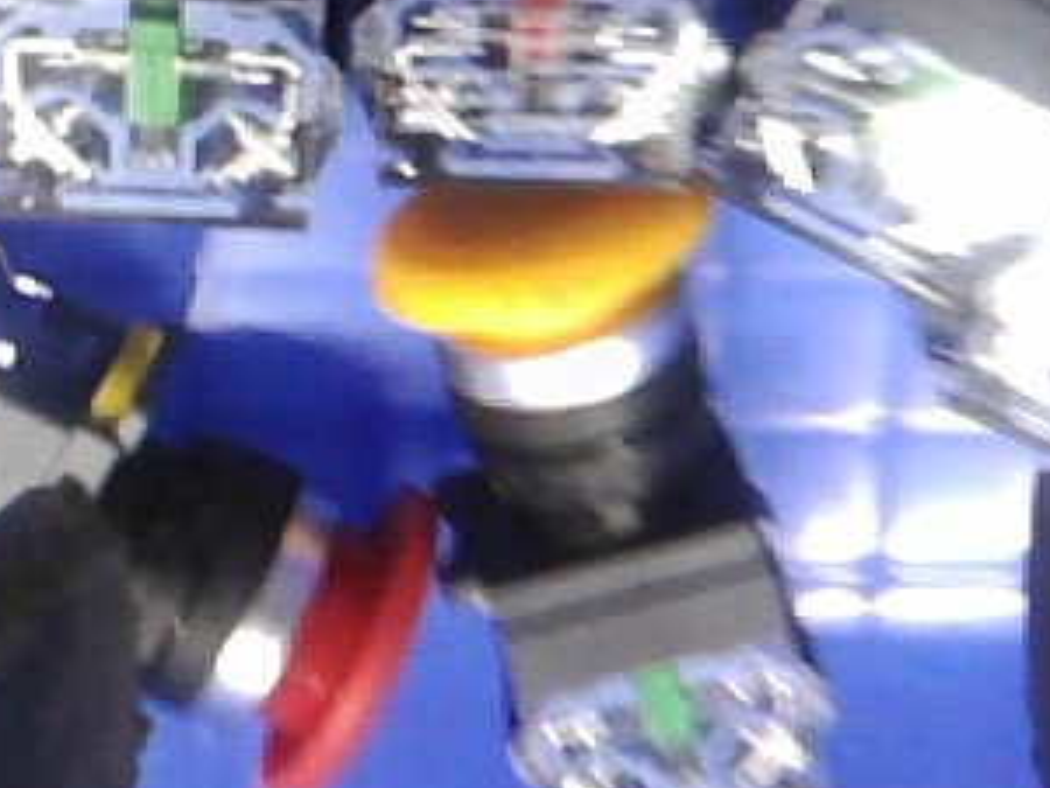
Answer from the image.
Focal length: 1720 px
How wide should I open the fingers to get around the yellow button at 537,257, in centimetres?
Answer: 1.7 centimetres.
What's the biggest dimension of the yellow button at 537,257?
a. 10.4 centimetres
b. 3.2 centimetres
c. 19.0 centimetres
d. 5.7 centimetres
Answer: b
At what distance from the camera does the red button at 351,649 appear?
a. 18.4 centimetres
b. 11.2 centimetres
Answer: a
